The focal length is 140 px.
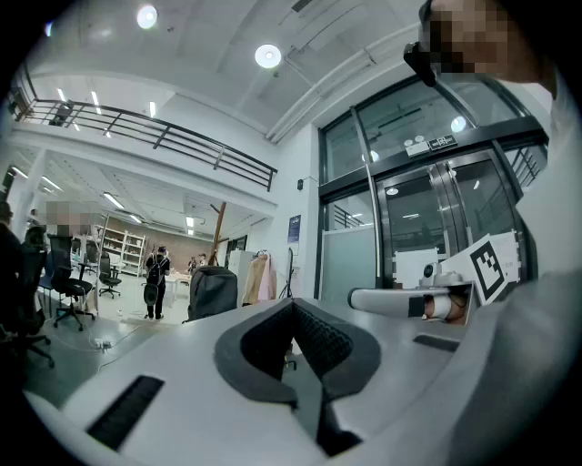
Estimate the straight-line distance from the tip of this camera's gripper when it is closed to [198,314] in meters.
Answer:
0.821

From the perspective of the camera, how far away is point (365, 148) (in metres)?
1.859

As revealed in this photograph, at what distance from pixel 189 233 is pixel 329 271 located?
227.49 inches

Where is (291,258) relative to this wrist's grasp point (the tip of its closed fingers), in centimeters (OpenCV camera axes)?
(-0.9, 25.7, 147.6)

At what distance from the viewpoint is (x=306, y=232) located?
2.130 metres

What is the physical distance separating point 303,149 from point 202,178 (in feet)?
6.954

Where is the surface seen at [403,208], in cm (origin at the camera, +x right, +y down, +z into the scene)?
(134.6, -28.5, 137.6)

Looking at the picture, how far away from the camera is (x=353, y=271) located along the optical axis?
174.9cm

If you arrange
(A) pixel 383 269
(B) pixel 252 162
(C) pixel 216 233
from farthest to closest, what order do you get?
(B) pixel 252 162
(A) pixel 383 269
(C) pixel 216 233

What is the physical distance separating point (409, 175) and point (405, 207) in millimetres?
427

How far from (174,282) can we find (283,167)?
4.551 metres

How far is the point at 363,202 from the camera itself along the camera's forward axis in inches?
73.85

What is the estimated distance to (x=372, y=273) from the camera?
1532 millimetres

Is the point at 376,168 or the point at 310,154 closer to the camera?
the point at 376,168

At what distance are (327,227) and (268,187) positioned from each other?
5.988 ft

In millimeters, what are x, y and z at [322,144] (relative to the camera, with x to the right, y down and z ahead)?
(705, -2022, 2789)

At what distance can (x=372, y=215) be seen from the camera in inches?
67.92

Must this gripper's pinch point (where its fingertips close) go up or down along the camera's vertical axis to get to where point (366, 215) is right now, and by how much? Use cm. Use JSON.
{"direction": "up", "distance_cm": 29.9}

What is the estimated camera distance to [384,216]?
1.534m

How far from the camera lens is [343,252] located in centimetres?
194.9

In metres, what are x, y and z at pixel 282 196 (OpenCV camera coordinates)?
(-0.202, -0.800, 2.951)

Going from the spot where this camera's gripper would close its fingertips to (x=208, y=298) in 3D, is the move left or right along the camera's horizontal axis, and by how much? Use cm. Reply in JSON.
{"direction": "left", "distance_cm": 48.6}

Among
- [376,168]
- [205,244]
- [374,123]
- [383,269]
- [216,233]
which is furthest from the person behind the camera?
[205,244]

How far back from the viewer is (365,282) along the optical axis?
5.184 ft

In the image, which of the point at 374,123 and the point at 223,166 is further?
the point at 223,166

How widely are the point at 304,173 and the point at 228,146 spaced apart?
190.1 centimetres

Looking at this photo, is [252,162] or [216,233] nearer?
[216,233]
